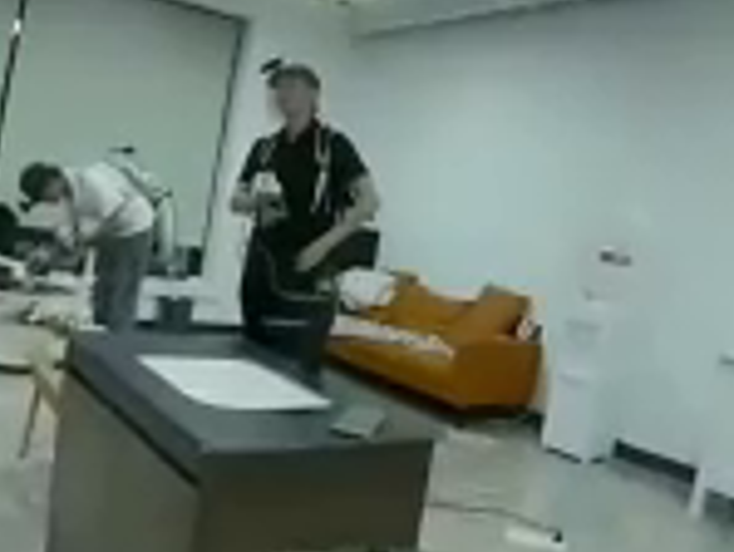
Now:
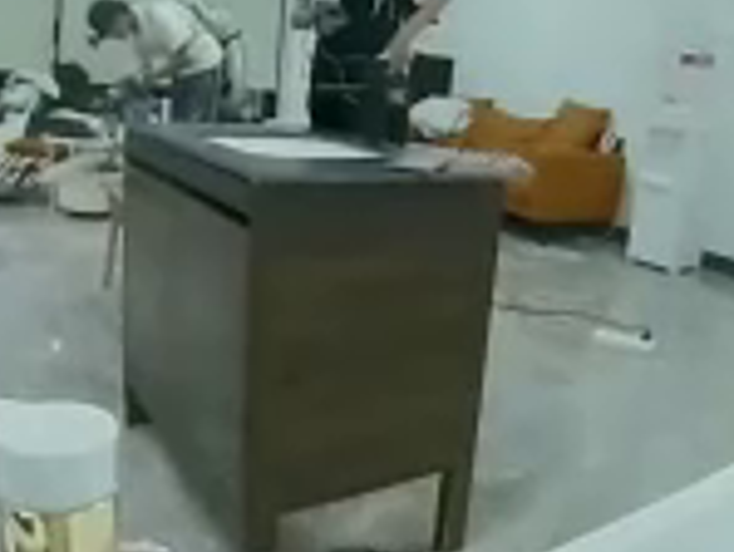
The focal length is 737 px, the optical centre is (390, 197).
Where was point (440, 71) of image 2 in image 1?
[366, 244]
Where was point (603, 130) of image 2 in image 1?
[522, 316]
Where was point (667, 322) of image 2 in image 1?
[578, 520]
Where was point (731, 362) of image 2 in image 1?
out of view
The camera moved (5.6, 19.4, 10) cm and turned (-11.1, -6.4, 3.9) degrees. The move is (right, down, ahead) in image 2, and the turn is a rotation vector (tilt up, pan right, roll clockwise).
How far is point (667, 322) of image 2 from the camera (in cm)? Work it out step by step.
In image 1: (578, 520)
Lens distortion: too large to triangulate
Depth: about 274.8 cm
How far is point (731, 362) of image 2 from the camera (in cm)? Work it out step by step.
In image 1: out of view, so can't triangulate
Depth: about 237.8 cm
